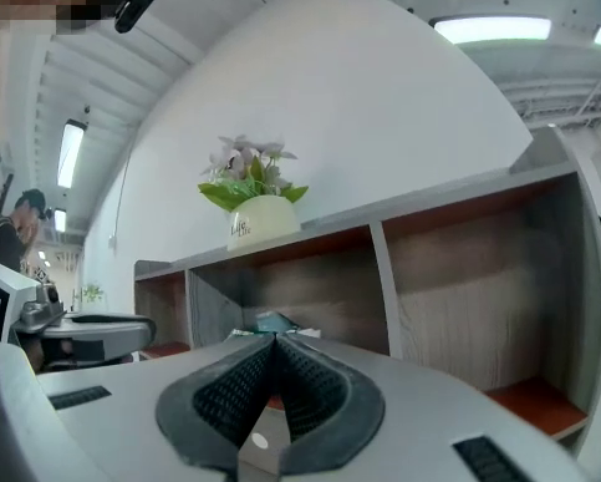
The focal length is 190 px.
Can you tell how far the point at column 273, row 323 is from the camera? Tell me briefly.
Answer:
That's 293 millimeters.
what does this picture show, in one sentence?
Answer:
It's a wide-angle view past a gripper's dark fingers toward a grey shelf unit topped with a pot of flowers in a bright indoor room.
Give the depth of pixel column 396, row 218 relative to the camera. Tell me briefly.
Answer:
177 millimeters, roughly.
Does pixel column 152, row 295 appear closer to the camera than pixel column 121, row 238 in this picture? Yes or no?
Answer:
yes
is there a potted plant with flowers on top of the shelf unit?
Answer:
Yes, there is.
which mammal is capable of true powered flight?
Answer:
The bat.
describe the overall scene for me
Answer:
A gripper with dark, textured fingers points toward a grey wood-look shelf unit with mostly empty compartments. A cream pot of pale flowers and green leaves sits on top, against a white wall. Part of a person and some equipment are at the left, under bright ceiling lights.
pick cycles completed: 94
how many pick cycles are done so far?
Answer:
94 pick cycles are done.
